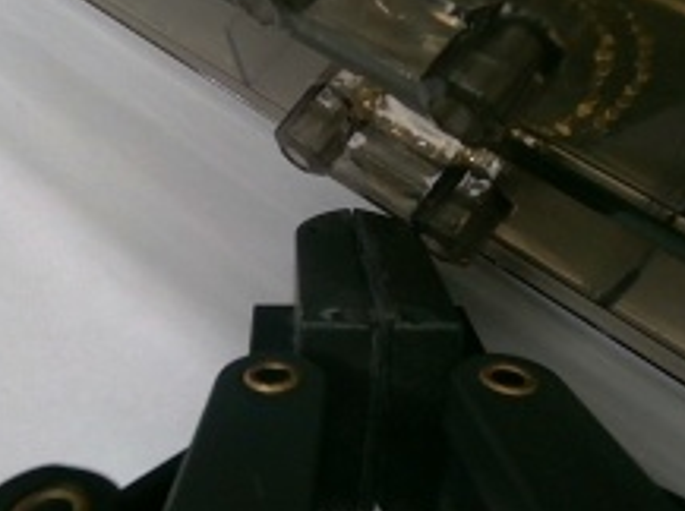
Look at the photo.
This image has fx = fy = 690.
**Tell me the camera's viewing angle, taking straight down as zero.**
19°.

